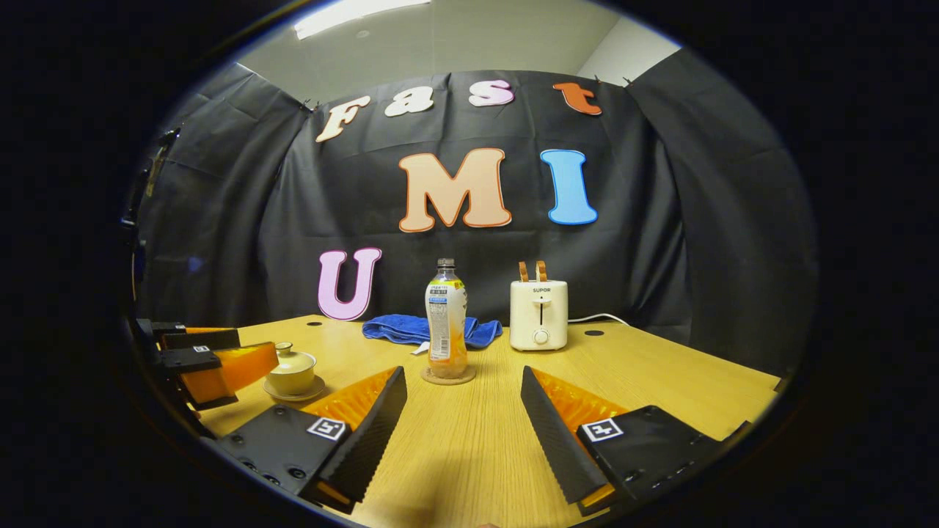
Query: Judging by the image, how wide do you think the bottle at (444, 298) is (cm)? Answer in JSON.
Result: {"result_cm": 5.8}
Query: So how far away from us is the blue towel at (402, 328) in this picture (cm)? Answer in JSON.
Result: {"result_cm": 59.8}
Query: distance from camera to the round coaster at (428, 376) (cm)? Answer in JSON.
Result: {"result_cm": 36.6}
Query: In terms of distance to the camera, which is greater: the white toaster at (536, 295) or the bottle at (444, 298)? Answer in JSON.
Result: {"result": "white toaster"}
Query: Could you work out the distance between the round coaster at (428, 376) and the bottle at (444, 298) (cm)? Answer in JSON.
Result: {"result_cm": 17.0}
